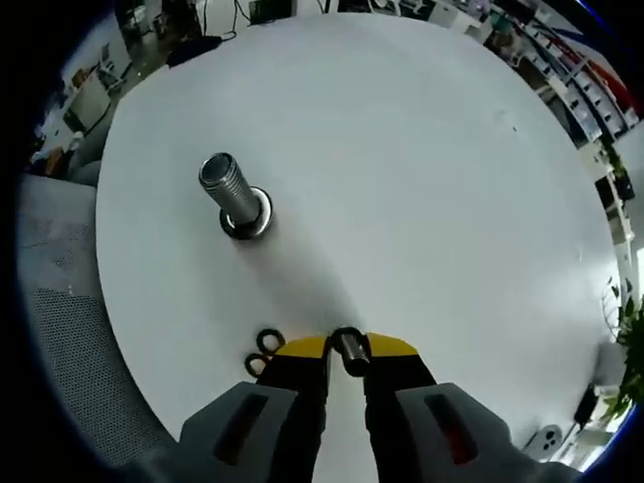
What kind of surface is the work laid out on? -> It's a smooth white tabletop with a curved-looking edge in this wide-angle view.
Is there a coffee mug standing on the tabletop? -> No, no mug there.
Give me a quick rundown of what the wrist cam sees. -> A two-finger gripper with yellow tips is over a white table, with a small metallic cylindrical part and a dark ring at its fingertips. Two small dark rings lie beside the left finger, and a threaded metal post with a ring around its base stands farther up the table. Cluttered shelves, some greenery and other room furnishings show around the edges.
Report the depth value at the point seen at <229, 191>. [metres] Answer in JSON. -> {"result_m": 0.087}
